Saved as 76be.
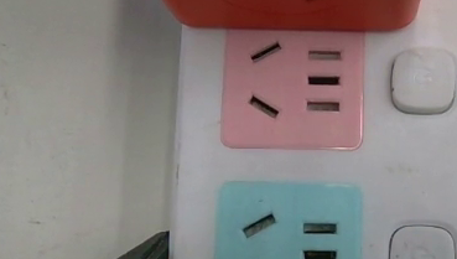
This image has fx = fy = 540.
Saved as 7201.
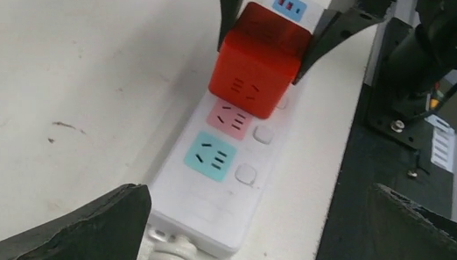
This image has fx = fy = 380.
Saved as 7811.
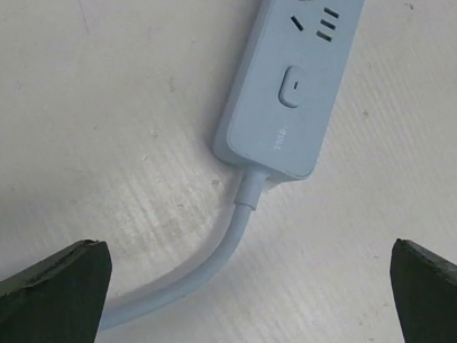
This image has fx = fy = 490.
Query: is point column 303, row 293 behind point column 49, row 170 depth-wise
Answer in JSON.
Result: {"answer": true}
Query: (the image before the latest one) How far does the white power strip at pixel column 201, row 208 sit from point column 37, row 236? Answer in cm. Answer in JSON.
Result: {"answer_cm": 18.6}
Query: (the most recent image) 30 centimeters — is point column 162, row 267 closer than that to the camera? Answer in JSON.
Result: {"answer": true}
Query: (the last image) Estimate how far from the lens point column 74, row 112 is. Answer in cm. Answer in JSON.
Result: {"answer_cm": 21.5}
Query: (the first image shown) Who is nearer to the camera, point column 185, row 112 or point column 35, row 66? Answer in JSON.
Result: {"answer": "point column 185, row 112"}
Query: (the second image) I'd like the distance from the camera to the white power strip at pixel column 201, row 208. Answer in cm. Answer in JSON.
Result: {"answer_cm": 27.7}
